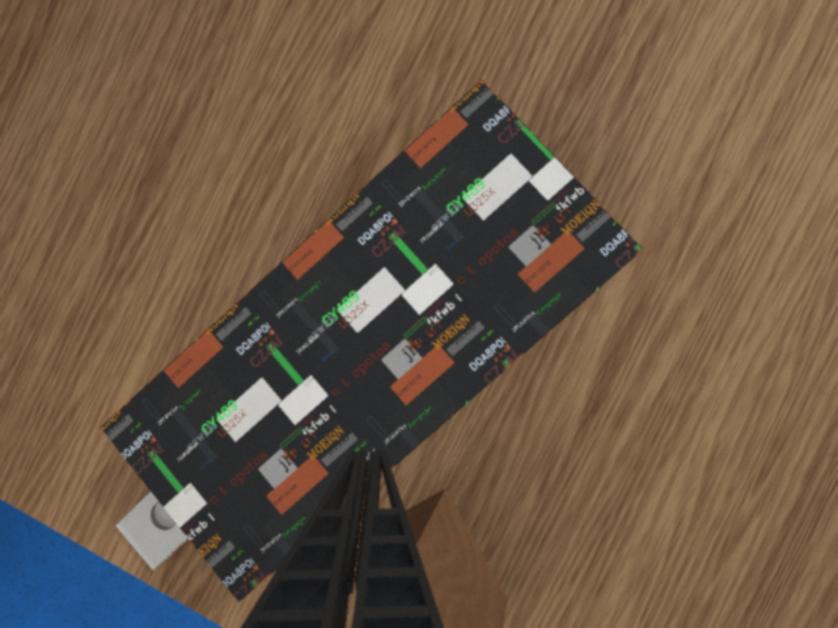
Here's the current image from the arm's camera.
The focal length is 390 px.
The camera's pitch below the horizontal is 86 degrees.
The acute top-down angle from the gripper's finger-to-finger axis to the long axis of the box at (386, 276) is 40 degrees.
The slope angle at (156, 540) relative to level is 0 degrees.
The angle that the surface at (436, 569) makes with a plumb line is 19 degrees.
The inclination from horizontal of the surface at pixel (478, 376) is 0 degrees.
